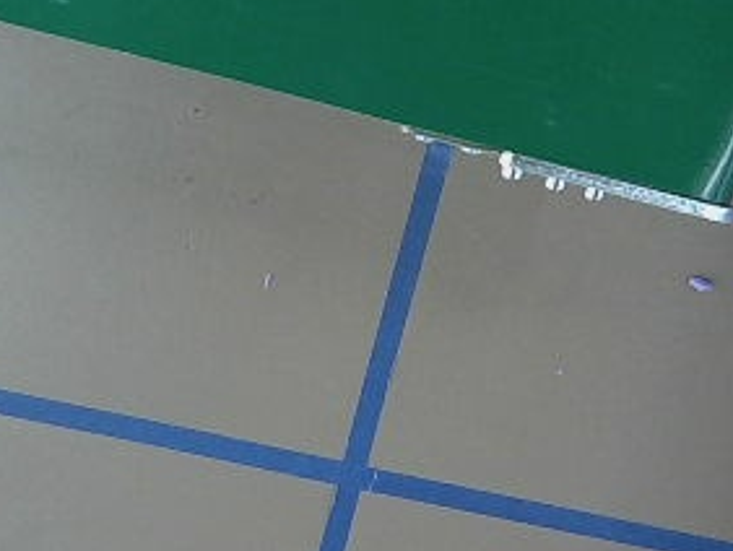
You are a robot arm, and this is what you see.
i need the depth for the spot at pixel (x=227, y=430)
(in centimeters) ~48.4 centimeters
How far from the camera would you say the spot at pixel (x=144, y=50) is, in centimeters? ~37.0 centimeters
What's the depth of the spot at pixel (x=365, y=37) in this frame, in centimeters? ~37.2 centimeters
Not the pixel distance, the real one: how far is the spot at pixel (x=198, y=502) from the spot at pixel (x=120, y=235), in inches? ~4.5 inches
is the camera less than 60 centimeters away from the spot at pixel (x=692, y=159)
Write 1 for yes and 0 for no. 1
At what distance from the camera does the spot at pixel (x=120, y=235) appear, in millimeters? ~459 millimeters
